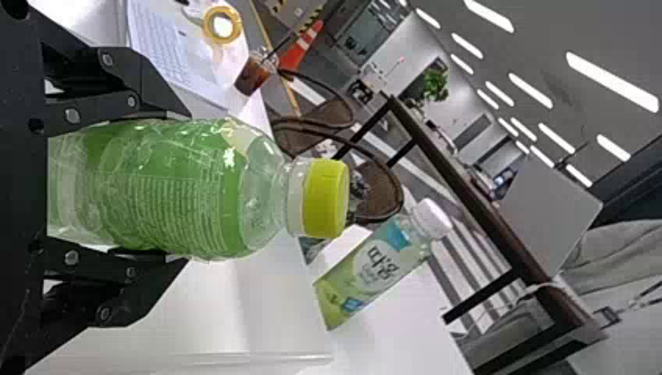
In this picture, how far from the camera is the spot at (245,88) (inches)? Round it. 39
